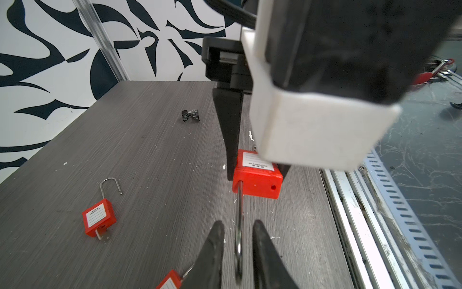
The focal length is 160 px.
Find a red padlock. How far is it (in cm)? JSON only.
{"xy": [260, 176], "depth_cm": 12.6}
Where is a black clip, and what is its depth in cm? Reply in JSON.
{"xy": [193, 113], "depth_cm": 48.1}
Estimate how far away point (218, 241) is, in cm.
7.5
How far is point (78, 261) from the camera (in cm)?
25.7
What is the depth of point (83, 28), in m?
0.562
